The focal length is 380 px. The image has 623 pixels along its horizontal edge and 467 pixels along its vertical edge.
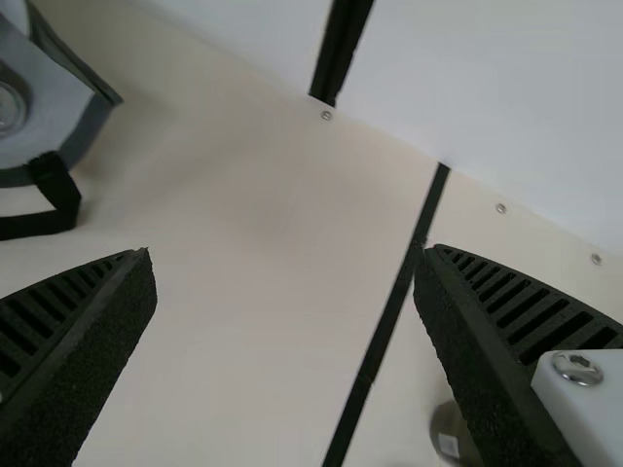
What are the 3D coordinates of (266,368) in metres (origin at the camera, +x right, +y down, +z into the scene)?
(-0.043, 0.128, 0.362)

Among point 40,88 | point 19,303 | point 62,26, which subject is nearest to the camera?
point 19,303

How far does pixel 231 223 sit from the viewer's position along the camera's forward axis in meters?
0.412

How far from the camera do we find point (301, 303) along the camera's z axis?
393 mm

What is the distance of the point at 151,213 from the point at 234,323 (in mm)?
145

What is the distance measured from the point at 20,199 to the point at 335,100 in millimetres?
369

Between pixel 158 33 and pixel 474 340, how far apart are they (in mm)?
557

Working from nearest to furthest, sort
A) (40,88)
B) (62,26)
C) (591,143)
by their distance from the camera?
(40,88)
(591,143)
(62,26)

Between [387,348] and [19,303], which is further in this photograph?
[387,348]

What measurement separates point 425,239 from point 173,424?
0.325 metres

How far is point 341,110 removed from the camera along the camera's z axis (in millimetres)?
505

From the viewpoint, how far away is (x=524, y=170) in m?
0.456

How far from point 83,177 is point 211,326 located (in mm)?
210

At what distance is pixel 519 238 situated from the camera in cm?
48.2

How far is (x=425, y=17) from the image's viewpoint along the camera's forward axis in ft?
1.185

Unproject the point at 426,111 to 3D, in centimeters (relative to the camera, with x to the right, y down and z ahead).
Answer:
(13.5, -14.2, 44.7)

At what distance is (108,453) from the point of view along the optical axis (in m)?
0.311

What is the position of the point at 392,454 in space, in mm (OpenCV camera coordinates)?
(76, 208, 355)

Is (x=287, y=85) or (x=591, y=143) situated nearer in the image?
(x=591, y=143)

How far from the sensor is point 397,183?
1.562 ft

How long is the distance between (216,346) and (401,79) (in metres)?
0.346

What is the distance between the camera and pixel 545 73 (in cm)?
35.4
